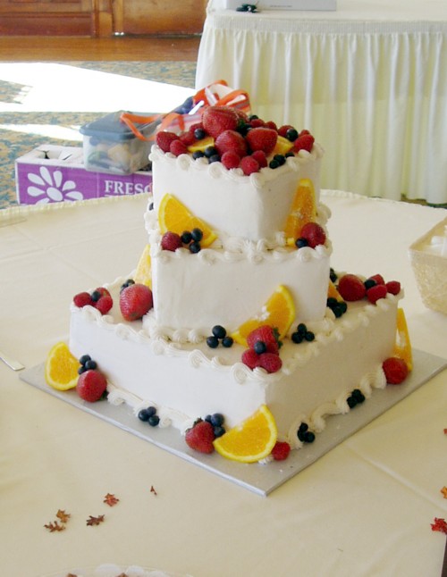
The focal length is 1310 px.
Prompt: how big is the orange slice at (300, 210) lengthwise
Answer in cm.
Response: 7.9

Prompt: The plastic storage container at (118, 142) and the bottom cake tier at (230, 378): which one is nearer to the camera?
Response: bottom cake tier

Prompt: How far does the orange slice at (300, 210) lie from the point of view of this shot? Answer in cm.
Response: 153.2

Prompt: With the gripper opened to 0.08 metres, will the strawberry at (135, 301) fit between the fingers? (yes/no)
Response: yes

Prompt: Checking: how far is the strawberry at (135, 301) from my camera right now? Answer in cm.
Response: 157.9

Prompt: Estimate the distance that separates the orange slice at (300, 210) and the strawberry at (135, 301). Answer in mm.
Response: 229

